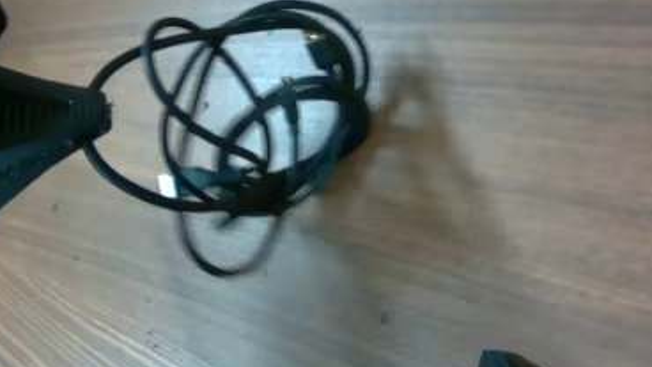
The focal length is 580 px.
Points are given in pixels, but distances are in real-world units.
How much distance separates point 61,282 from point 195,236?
180 mm

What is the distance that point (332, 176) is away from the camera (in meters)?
0.41

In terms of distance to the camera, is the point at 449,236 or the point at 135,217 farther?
the point at 135,217

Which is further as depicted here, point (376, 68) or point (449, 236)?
point (376, 68)

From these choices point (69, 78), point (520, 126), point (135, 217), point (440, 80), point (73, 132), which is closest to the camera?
point (73, 132)

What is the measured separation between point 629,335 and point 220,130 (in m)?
0.30

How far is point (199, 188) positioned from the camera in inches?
17.61

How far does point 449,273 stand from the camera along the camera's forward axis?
36.3 centimetres

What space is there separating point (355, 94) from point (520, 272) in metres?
0.15

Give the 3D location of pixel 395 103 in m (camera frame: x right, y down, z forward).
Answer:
(0.045, -0.053, 0.395)

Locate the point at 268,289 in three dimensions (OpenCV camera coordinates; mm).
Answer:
(-43, 78, 423)

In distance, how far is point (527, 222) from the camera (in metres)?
0.35

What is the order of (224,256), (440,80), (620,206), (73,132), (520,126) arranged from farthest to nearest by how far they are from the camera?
(224,256) → (440,80) → (520,126) → (620,206) → (73,132)

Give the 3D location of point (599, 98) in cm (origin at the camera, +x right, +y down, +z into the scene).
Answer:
(14.7, -4.7, 33.8)

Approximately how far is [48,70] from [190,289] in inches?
12.65

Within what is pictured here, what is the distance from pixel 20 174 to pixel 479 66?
27.3 centimetres

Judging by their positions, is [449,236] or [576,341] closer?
[576,341]

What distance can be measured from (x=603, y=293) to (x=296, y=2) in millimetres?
280

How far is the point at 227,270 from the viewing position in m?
0.44

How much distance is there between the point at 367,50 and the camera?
1.343 ft

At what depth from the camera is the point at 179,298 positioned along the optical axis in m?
0.46

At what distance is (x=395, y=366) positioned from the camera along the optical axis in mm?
371

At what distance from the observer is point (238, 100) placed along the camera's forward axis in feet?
1.51
